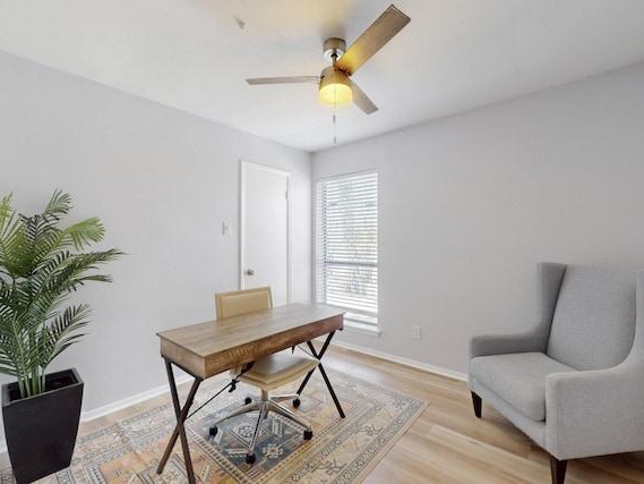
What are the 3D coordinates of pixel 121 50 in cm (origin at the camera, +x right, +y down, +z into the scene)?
(-124, -118, 190)

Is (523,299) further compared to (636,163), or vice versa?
(523,299)

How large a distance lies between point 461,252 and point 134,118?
301cm

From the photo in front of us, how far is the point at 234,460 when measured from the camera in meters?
1.76

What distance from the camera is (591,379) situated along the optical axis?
58.7 inches

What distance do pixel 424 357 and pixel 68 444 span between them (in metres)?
2.76

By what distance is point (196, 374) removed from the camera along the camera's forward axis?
1448mm

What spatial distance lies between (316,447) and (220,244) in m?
1.95

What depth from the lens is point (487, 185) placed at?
105 inches

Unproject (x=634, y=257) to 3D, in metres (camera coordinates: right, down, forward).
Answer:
(2.10, 0.11, 2.06)

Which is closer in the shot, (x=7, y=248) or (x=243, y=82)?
(x=7, y=248)

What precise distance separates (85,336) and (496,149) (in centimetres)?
352

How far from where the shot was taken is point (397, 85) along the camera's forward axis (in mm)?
2315

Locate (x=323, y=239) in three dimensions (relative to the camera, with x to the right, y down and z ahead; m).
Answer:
(0.01, -0.03, 4.04)

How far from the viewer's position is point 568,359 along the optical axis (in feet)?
6.56

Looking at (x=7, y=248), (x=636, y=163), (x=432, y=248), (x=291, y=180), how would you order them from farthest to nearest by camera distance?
(x=291, y=180), (x=432, y=248), (x=636, y=163), (x=7, y=248)

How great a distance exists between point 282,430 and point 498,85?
2.92 metres

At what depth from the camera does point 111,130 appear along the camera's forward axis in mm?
2346

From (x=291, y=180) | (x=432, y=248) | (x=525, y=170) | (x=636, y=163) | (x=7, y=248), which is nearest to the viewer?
(x=7, y=248)

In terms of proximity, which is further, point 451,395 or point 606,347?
point 451,395

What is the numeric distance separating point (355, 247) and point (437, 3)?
248 cm

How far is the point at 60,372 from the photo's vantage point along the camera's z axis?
6.37 feet

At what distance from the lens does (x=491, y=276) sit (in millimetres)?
2645
